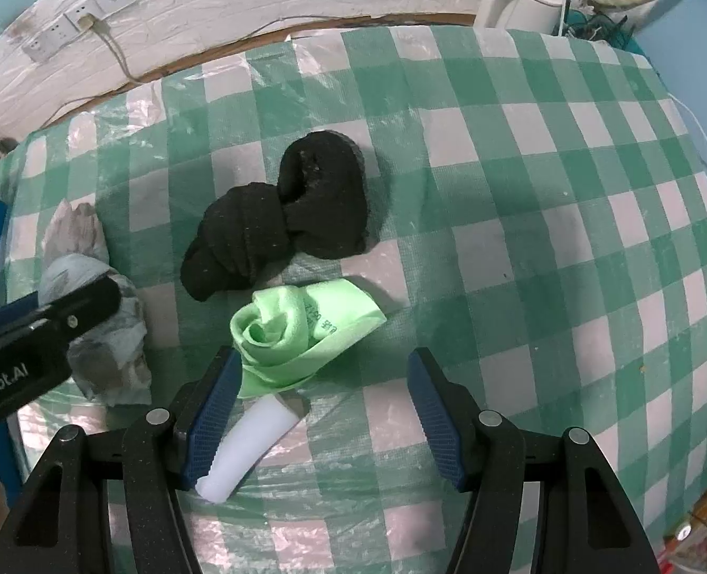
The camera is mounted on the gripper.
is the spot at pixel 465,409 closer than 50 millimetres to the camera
nope

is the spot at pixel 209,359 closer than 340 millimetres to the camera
yep

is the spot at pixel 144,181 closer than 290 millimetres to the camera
yep

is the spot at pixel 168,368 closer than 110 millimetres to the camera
nope

